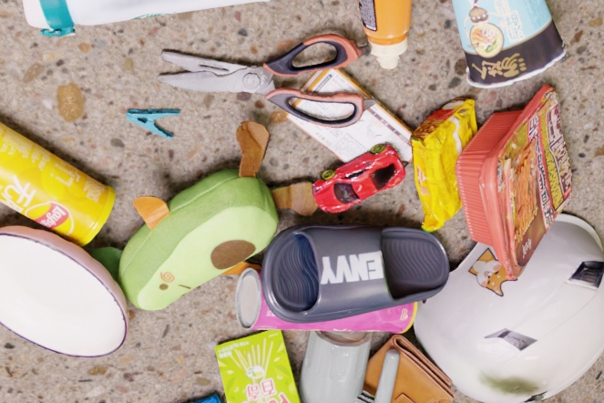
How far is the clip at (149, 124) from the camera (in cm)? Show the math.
Edge pixels: (129, 121), (172, 133)
Physical size across the view: about 4.7 cm
Size in pixels = sqrt((172 - 129)^2 + (133 - 121)^2) = 45 px
Focal length: about 840 px
Depth = focal length * physical size / size in pixels = 840 * 4.7 / 45 = 87.7 cm
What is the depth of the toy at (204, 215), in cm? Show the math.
Edge pixels: (99, 261), (267, 130)
Physical size across the view: about 23.1 cm
Size in pixels = sqrt((267 - 99)^2 + (261 - 130)^2) = 213 px
Depth = focal length * physical size / size in pixels = 840 * 23.1 / 213 = 91.1 cm
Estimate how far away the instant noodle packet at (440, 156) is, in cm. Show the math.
Edge pixels: (457, 98), (430, 232)
Physical size across the view: about 15.4 cm
Size in pixels = sqrt((457 - 430)^2 + (232 - 98)^2) = 137 px
Depth = focal length * physical size / size in pixels = 840 * 15.4 / 137 = 94.4 cm
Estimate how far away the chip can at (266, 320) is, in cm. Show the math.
Edge pixels: (235, 294), (406, 331)
Physical size across the view: about 20.6 cm
Size in pixels = sqrt((406 - 235)^2 + (331 - 294)^2) = 175 px
Depth = focal length * physical size / size in pixels = 840 * 20.6 / 175 = 98.9 cm
